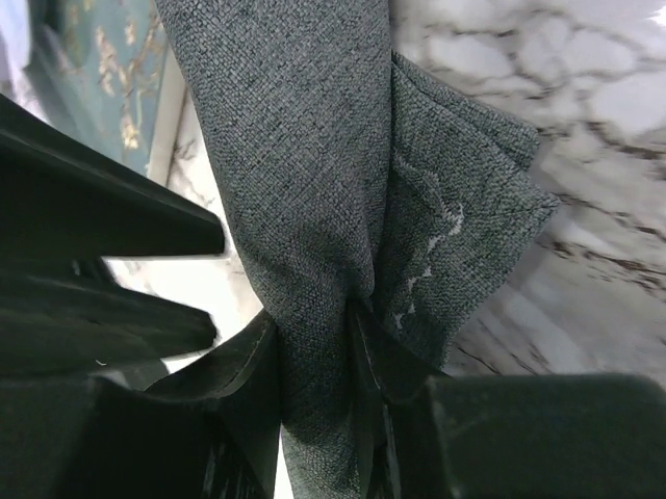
How far to the side of the end effector does the cloth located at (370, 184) lie, in millimeters? Positive means right.
16
How much more must the gripper move forward for its fingers to be level with the cloth, in millimeters?
9
